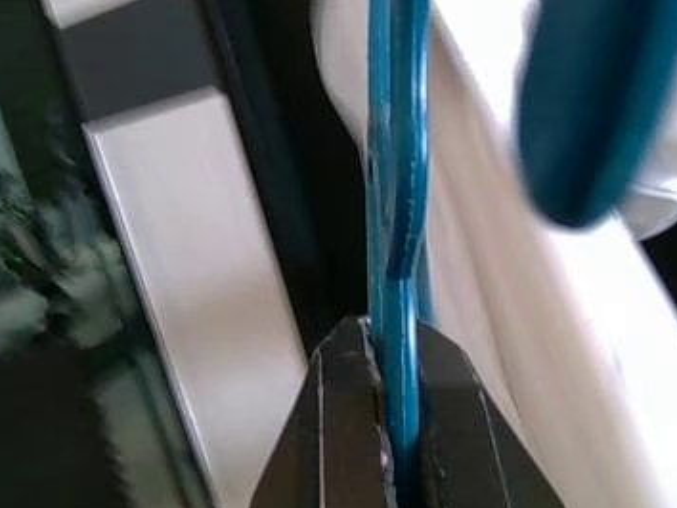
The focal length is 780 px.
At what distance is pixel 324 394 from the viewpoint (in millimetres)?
81

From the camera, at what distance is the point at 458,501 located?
68 millimetres

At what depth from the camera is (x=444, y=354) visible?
0.08 meters

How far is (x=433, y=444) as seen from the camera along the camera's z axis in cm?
7.2

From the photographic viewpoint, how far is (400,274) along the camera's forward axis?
8.2cm
